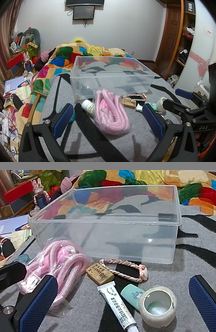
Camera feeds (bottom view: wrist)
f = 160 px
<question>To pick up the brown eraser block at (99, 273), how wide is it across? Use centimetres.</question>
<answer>2.5 centimetres</answer>
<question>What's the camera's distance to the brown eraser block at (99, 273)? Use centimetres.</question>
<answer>21.4 centimetres</answer>
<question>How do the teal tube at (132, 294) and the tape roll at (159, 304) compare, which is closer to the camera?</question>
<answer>the tape roll</answer>
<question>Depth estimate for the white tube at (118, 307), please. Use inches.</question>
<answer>6.4 inches</answer>
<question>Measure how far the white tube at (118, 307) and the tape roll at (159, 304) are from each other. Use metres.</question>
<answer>0.046 metres</answer>
